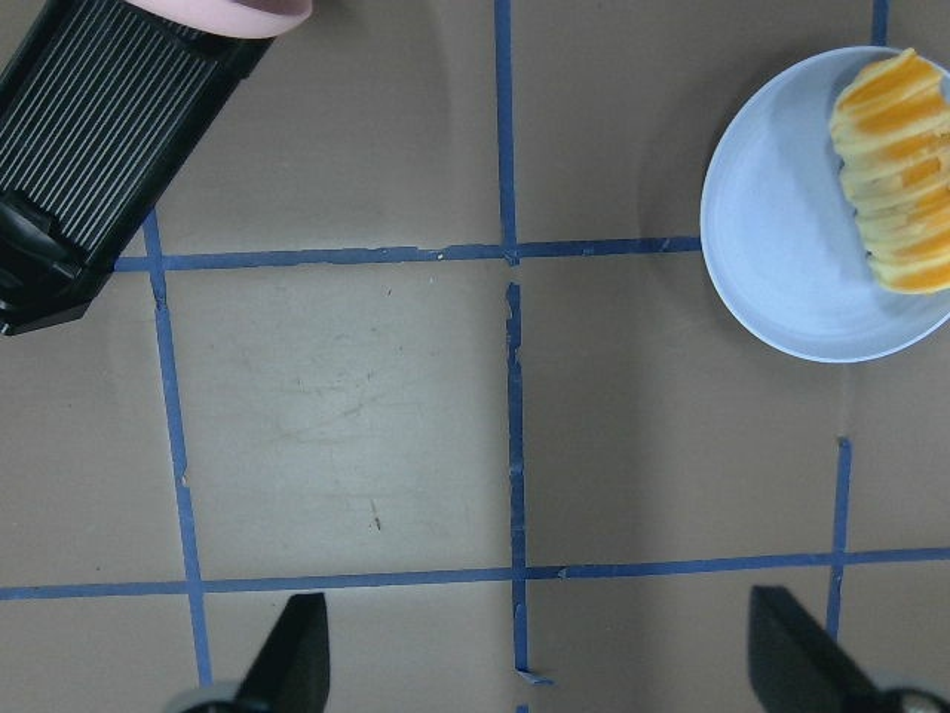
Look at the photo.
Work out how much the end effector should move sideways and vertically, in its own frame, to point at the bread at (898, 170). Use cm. The gripper should go 23.8 centimetres right and 14.2 centimetres up.
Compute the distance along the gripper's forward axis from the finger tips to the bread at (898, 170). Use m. I'd say 0.273 metres.
